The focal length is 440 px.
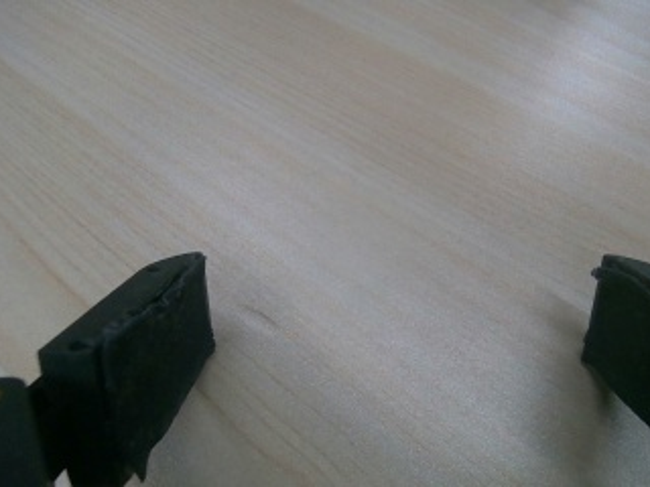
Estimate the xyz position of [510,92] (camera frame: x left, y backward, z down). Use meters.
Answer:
(-0.059, -0.134, -0.048)

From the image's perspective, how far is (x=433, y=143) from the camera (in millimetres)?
126

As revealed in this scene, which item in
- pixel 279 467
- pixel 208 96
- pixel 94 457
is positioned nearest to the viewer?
pixel 94 457

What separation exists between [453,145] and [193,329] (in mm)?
88

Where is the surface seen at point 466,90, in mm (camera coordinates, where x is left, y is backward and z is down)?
(-45, -136, -48)

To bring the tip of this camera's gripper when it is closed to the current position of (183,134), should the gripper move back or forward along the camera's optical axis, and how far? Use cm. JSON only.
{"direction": "forward", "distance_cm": 2.1}

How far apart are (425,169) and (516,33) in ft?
0.22

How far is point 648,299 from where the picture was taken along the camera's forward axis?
6.8 centimetres

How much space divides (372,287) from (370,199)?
0.03m

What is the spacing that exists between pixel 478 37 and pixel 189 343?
0.440 feet

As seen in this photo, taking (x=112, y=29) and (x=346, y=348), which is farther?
(x=112, y=29)

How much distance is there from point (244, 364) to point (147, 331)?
0.121 ft

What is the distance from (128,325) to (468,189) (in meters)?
0.09

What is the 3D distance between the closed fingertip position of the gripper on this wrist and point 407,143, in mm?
42

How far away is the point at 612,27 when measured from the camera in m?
0.15

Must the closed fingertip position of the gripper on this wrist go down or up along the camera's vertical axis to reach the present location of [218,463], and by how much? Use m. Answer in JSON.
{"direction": "down", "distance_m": 0.036}

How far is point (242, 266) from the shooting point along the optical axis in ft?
0.37

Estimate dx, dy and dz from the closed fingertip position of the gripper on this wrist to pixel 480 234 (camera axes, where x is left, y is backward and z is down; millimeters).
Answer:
(-23, -1, -11)

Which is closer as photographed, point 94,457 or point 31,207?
point 94,457

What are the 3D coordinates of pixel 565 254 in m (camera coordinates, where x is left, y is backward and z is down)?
(-0.061, -0.108, 0.003)

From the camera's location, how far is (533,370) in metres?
0.10

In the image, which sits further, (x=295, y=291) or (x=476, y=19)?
(x=476, y=19)

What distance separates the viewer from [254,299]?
10.7 cm

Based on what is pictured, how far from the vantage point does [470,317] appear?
102mm

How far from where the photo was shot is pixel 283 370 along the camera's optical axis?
0.325ft

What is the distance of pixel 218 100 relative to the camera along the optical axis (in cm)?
13.9

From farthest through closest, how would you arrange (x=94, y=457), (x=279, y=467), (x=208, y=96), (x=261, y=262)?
(x=208, y=96) → (x=261, y=262) → (x=279, y=467) → (x=94, y=457)
